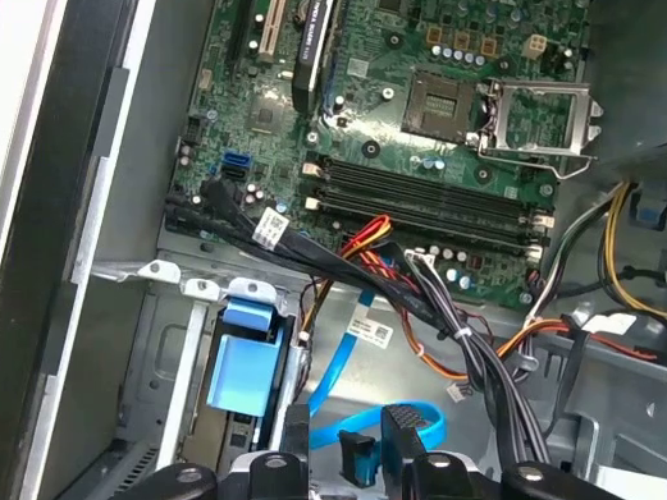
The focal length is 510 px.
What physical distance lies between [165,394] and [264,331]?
177mm

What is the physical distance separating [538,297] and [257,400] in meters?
0.22

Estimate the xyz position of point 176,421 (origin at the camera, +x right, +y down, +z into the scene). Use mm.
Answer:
(-58, 63, 186)

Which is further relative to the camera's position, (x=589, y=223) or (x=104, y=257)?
(x=589, y=223)

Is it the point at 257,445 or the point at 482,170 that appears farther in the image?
the point at 482,170

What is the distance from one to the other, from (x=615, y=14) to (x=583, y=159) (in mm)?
101

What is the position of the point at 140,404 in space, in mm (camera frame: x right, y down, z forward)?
(-128, 102, 333)

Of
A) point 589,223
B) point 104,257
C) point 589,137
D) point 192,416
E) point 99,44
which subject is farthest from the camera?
point 589,223

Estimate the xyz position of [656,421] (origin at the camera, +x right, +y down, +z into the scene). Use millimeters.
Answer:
(132, 70, 213)

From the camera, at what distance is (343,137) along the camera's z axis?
33.2 centimetres

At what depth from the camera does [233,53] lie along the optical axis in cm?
32.0

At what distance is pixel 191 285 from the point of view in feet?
0.60

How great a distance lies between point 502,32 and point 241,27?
174 millimetres

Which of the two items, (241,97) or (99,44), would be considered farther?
(241,97)

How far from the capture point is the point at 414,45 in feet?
1.11

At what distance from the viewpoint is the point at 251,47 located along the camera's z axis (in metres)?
0.32

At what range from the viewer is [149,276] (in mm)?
181

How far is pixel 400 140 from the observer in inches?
13.19

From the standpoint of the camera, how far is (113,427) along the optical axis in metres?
0.32

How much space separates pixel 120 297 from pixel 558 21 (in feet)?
1.10

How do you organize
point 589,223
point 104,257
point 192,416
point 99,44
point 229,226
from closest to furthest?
1. point 99,44
2. point 192,416
3. point 104,257
4. point 229,226
5. point 589,223

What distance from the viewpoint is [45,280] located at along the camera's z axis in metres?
0.17

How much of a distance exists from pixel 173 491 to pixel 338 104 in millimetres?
268
